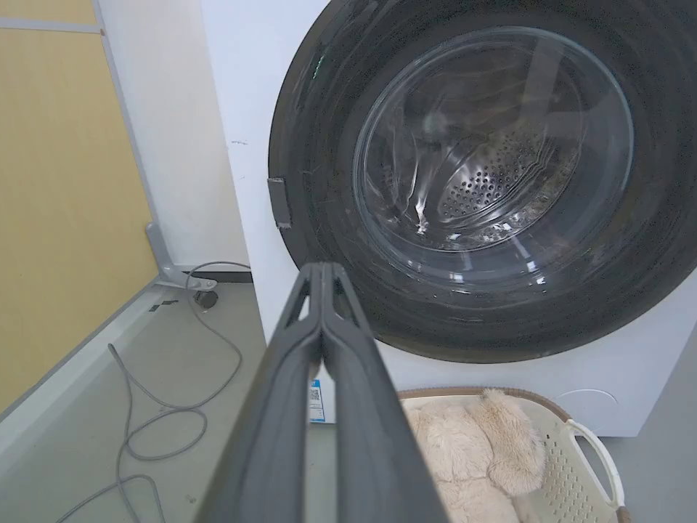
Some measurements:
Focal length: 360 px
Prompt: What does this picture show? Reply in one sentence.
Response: A grey gripper points toward a white front-loading washing machine with a round dark-rimmed door, with a basket holding a fluffy beige item in front of it and a grey cable on the floor to the left.

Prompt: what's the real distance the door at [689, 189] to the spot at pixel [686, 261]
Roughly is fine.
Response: 82 mm

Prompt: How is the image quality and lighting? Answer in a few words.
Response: Evenly lit, slightly soft and hazy

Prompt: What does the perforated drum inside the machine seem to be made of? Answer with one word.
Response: Metal

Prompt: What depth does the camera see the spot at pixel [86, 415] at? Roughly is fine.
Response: 746 mm

